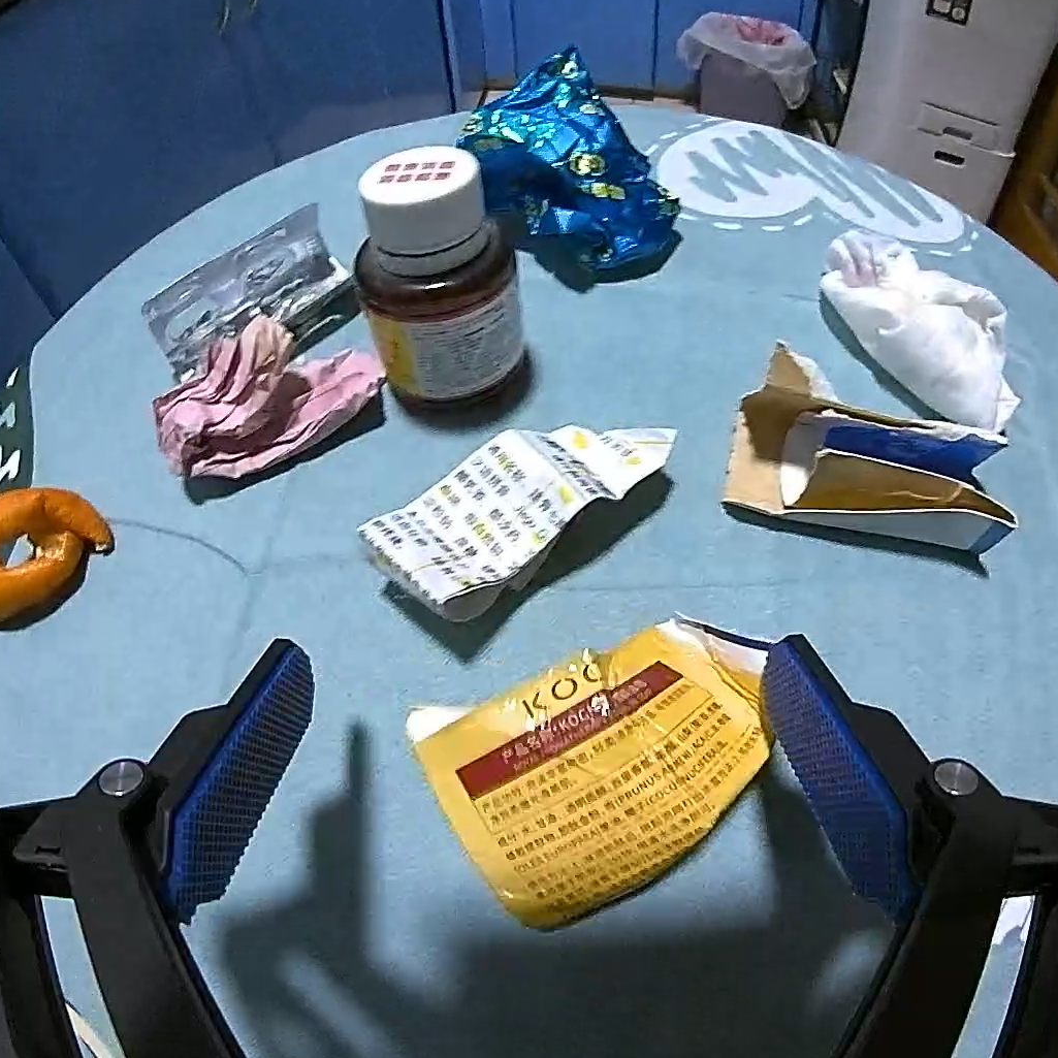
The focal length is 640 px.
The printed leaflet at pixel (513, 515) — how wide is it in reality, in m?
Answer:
0.029
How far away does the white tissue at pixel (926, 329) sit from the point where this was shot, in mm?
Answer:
169
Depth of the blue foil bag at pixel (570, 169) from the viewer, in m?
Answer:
0.199
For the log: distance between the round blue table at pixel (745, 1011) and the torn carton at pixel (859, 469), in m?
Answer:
0.134
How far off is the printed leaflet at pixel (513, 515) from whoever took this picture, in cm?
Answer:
14.9
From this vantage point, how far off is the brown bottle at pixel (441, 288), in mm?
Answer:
151
